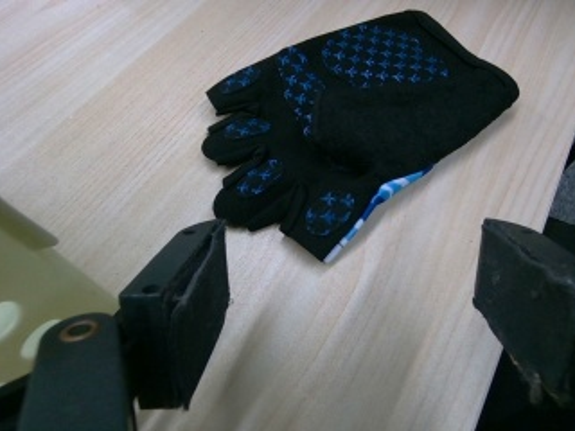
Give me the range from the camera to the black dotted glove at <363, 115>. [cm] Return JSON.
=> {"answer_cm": 14.7}
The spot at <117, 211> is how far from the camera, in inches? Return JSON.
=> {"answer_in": 5.9}
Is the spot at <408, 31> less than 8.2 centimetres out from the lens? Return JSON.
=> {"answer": false}
